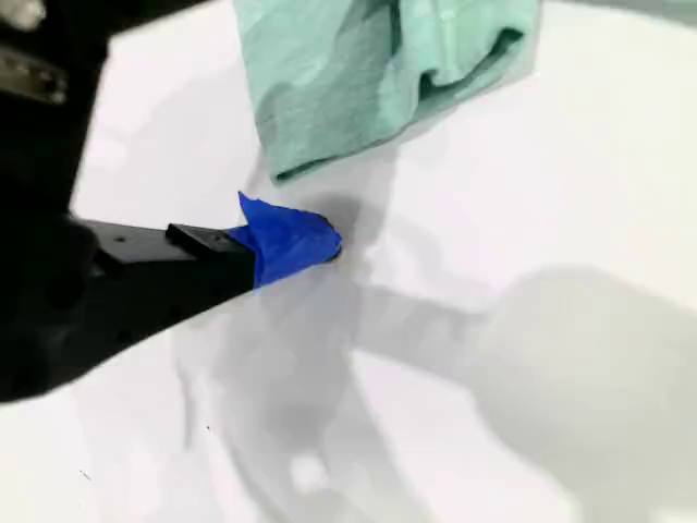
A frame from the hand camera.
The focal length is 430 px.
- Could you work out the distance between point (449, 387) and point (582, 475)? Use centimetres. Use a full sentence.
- The Euclidean distance from point (449, 387) to point (582, 475) measures 2.8 centimetres.
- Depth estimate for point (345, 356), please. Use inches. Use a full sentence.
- The estimated depth of point (345, 356) from the camera is 4.1 inches.
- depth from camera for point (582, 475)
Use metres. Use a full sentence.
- The camera sees point (582, 475) at a depth of 0.078 metres.
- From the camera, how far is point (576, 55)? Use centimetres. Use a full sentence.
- Point (576, 55) sits 7.2 centimetres from the camera.
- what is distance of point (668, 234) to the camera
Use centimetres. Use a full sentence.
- Measured from the camera, point (668, 234) is 6.8 centimetres away.
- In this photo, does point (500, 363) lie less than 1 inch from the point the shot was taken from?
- no
